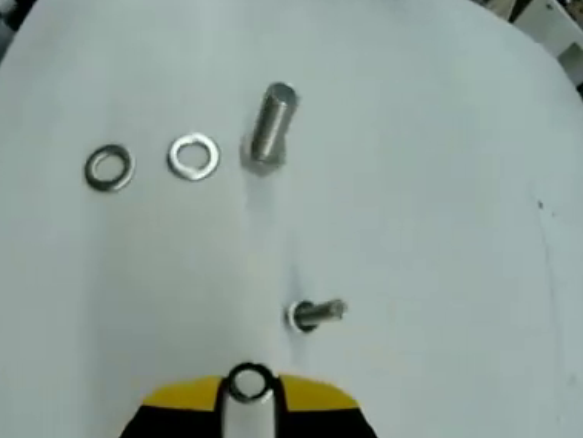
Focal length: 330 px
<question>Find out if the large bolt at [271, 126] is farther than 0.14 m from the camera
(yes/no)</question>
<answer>yes</answer>
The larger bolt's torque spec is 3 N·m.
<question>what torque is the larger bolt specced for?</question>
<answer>3 N·m</answer>
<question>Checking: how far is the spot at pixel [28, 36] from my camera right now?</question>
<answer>0.213 m</answer>
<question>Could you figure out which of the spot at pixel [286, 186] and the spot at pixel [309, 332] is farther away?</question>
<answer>the spot at pixel [286, 186]</answer>
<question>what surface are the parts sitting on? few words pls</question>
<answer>a plain white tabletop</answer>
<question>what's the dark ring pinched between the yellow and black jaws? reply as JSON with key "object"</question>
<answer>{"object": "washer"}</answer>
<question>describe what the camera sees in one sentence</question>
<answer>A yellow and black gripper holds a ring-shaped part over a white surface where metal bolts and washers are laid out.</answer>
